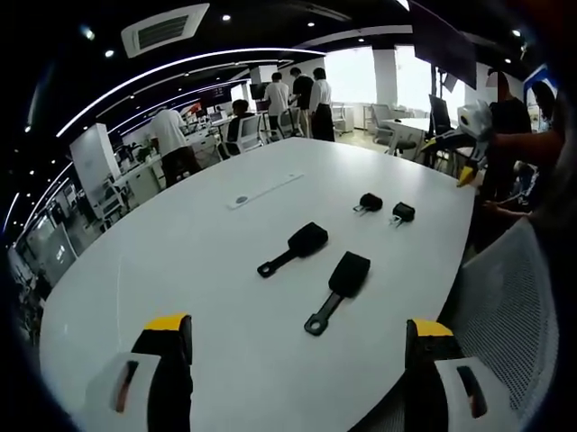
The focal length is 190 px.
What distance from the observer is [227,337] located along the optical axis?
0.26 metres

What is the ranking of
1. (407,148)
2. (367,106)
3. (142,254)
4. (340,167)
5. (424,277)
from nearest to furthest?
(424,277), (142,254), (340,167), (407,148), (367,106)

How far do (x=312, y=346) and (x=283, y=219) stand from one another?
1.054 feet

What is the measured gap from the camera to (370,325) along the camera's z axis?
0.832 feet

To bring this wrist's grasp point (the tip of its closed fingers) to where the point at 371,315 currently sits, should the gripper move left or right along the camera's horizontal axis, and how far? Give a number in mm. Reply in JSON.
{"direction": "right", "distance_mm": 114}

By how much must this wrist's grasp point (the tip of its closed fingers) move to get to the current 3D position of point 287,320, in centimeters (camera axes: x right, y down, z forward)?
(-2.1, 8.6, 16.5)

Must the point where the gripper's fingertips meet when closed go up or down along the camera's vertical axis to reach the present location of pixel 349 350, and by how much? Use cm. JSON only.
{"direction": "down", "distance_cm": 11.5}

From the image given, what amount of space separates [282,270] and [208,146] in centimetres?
341.0

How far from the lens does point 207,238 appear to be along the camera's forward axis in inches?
18.50

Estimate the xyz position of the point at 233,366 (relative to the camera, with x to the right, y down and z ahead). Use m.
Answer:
(-0.096, 0.206, 0.223)

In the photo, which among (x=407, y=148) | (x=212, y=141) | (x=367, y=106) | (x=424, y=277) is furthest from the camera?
(x=367, y=106)

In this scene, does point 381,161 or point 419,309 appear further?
point 381,161

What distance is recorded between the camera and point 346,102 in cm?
414.0

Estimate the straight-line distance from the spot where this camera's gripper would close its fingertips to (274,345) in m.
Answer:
0.18

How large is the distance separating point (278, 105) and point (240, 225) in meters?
3.32

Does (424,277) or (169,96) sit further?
(169,96)

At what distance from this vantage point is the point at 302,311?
0.952 ft

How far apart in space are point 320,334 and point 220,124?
3988 millimetres

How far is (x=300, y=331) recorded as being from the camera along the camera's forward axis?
26.4 centimetres

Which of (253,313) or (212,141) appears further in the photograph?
(212,141)

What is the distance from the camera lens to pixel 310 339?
252 mm

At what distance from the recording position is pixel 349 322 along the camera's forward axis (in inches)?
10.40

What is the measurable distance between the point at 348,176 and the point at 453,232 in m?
0.40

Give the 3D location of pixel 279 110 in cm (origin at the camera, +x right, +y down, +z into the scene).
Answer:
(-32.8, -217.5, 297.9)

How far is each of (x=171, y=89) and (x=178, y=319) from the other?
7.44 metres

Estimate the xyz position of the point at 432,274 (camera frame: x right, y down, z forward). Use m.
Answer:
(0.260, 0.086, 0.298)

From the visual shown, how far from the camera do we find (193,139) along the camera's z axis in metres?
2.79
